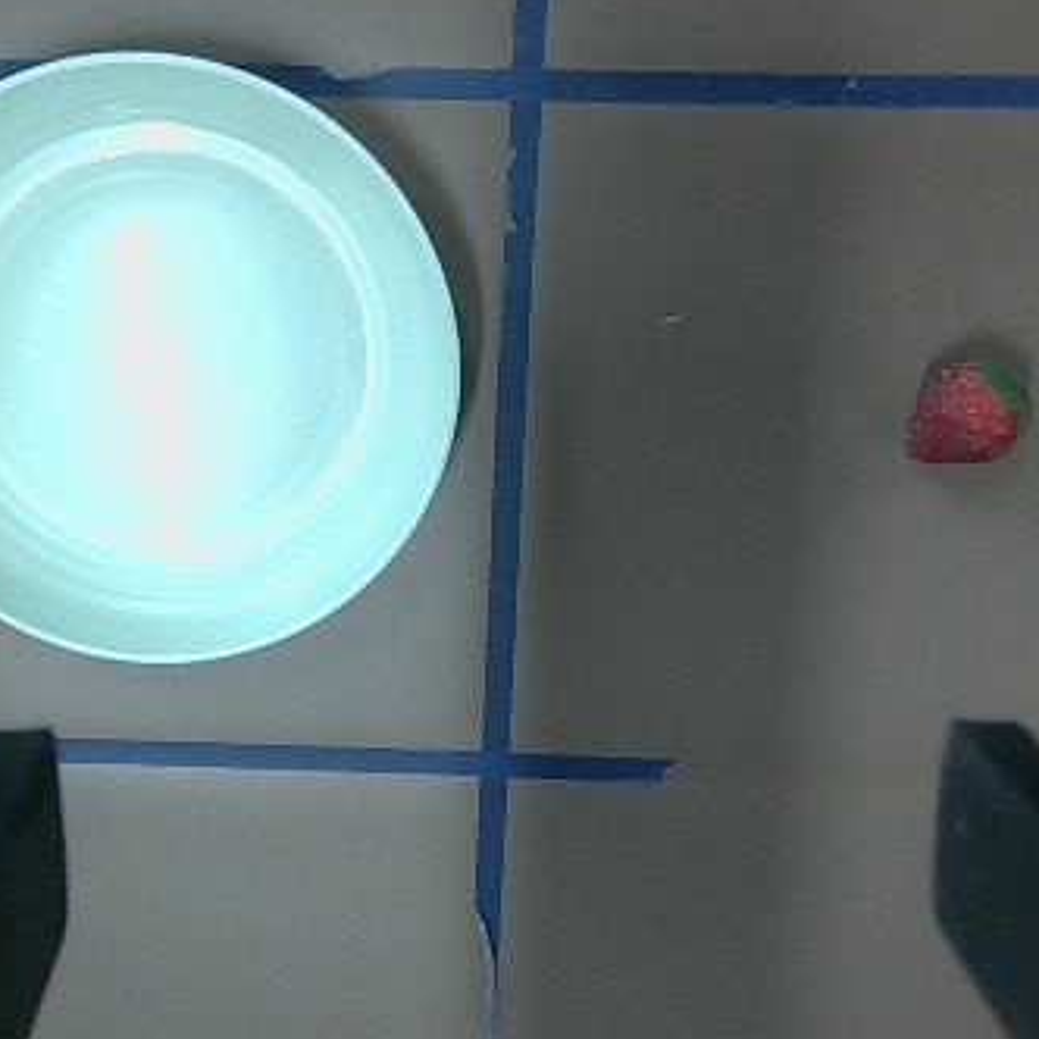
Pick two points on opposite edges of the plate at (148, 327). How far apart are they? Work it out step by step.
Physical size ≈ 19.8 cm
Opposite edges: (148, 54), (148, 661)
Apparent size = 661 − 54 = 607 px
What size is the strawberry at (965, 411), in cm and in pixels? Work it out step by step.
Physical size ≈ 3.4 cm
Opposite edges: (915, 411), (1031, 411)
Apparent size = 1031 − 915 = 116 px
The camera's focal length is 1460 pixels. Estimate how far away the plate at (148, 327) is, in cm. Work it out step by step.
Depth = focal length × physical size / apparent size = 1460 × 19.8 / 607 = 47.6 cm
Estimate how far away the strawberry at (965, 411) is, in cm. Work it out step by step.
Depth = focal length × physical size / apparent size = 1460 × 3.4 / 116 = 42.8 cm
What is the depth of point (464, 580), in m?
0.500
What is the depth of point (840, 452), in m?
0.482
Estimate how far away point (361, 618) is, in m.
0.506
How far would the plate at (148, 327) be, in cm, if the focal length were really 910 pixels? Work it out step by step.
Depth = focal length × physical size / apparent size = 910 × 19.8 / 607 = 29.7 cm
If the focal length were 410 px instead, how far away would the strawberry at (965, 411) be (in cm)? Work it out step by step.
Depth = focal length × physical size / apparent size = 410 × 3.4 / 116 = 12.0 cm
